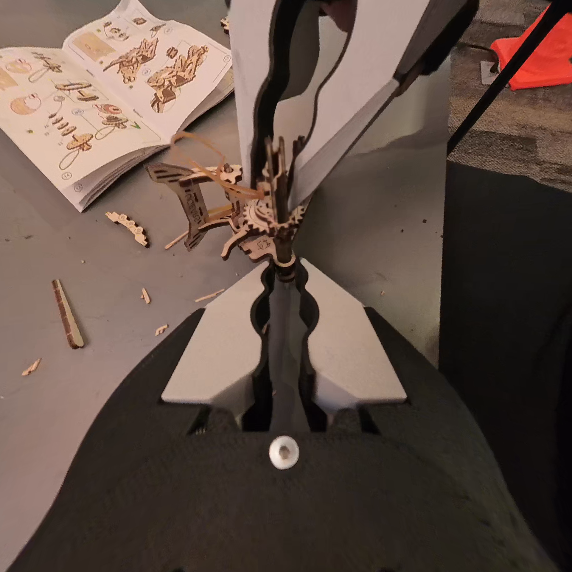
Point [424, 377] is at a depth of 6.8 cm.
Point [447, 318] appears at a camera distance of 15.7 cm.
The picture puts point [502, 246] at a depth of 17.1 cm.
The distance between the lens and point [212, 64] is 19.5 cm.
Point [528, 16] sits 125.0 cm from the camera.
Of point [23, 193] and point [268, 255], the one sitting further away is point [23, 193].
